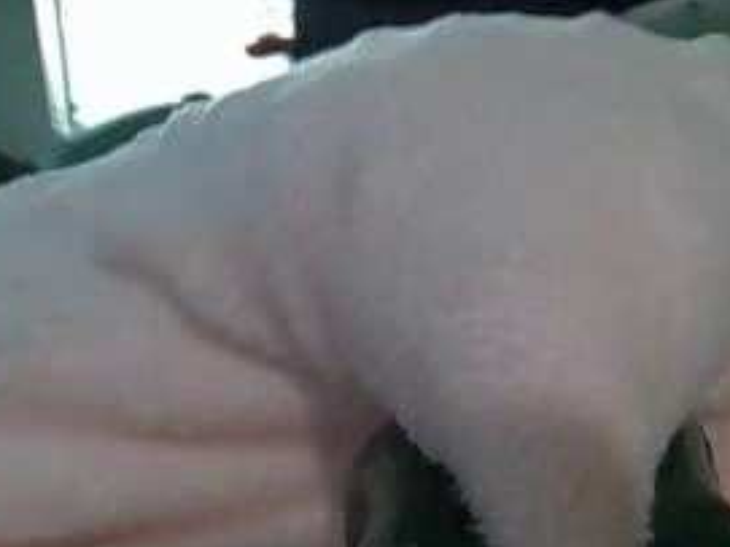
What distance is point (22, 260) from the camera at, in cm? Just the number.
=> 12.9
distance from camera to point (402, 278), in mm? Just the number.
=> 80
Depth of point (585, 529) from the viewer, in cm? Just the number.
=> 6.4
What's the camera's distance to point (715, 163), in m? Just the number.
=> 0.094
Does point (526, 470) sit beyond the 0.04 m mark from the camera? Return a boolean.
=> True
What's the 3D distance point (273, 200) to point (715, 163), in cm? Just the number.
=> 3.9
